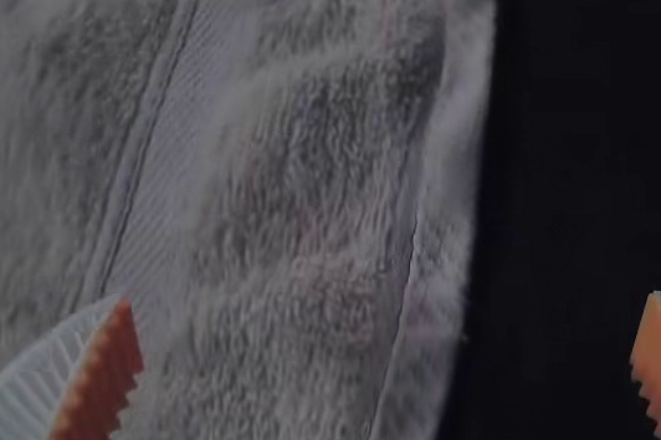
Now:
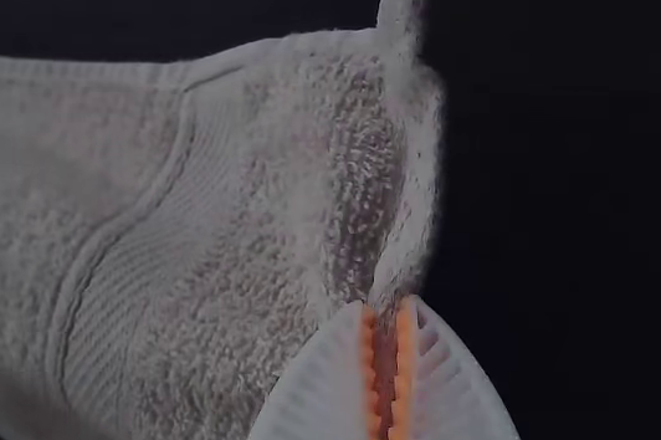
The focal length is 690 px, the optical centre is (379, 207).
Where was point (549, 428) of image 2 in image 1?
out of view
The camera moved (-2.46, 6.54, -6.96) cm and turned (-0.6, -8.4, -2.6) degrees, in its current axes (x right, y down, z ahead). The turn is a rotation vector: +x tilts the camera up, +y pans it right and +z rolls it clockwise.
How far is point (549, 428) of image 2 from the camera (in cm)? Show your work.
Match in image 1: out of view, so can't triangulate
Estimated depth ~ 17.7 cm
